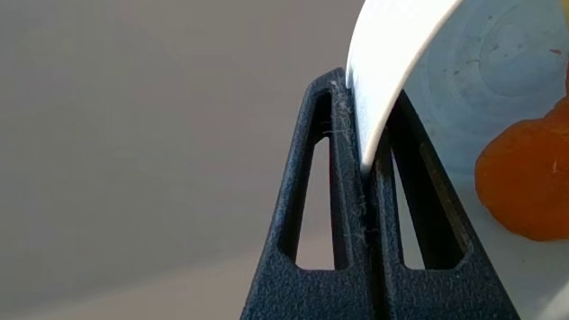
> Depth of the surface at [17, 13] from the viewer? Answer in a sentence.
By my estimate, the surface at [17, 13] is 0.280m from the camera.
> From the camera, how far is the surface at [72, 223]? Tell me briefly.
The surface at [72, 223] is at a depth of 0.243m.
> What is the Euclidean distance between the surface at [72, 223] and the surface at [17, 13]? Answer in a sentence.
Between the surface at [72, 223] and the surface at [17, 13], the distance is 0.111m.
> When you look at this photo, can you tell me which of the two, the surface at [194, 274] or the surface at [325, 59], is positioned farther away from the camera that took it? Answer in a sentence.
Ranking the surface at [194, 274] and the surface at [325, 59] by depth, the farther comes out as the surface at [325, 59].
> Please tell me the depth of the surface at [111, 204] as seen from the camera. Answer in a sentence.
Looking through the camera, the surface at [111, 204] is about 0.252m away.
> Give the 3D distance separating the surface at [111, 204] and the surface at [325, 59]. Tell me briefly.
The surface at [111, 204] and the surface at [325, 59] are 0.148m apart.
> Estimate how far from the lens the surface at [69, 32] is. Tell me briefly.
The surface at [69, 32] appears at a camera distance of 0.286m.
